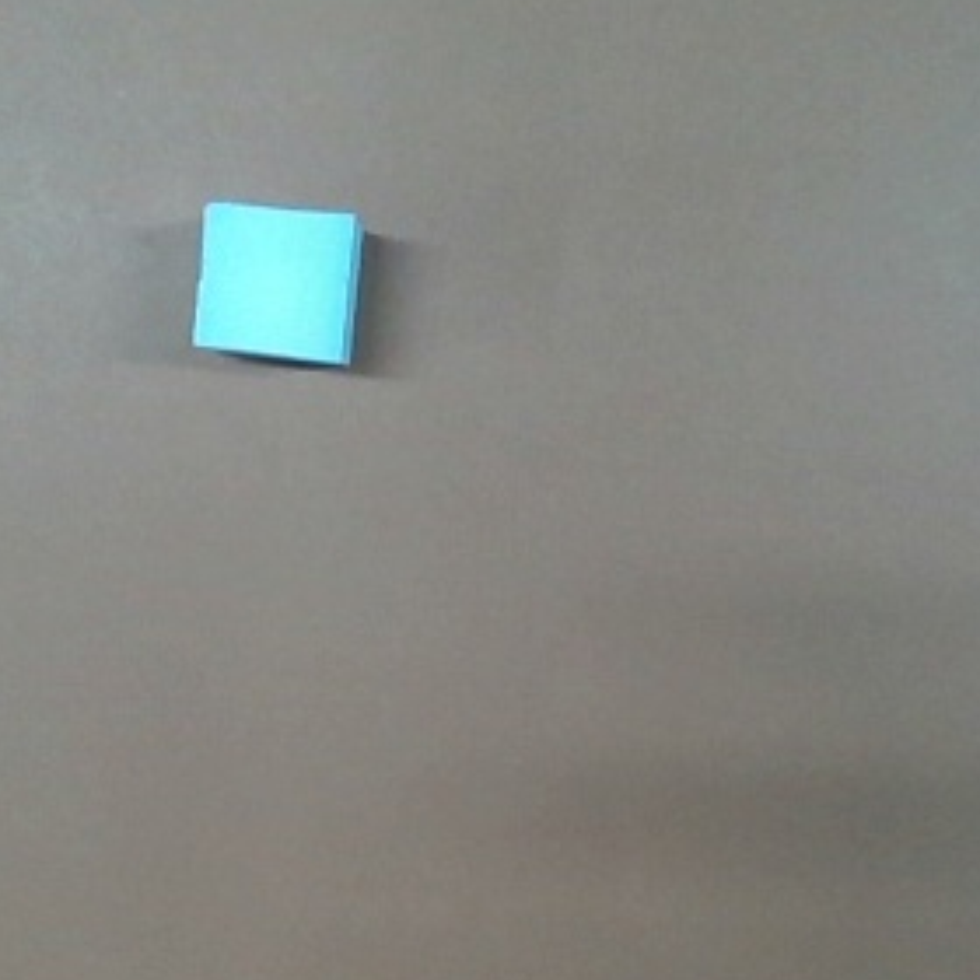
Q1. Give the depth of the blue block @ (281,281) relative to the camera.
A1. 55 centimeters

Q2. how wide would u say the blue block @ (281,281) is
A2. 7 centimeters

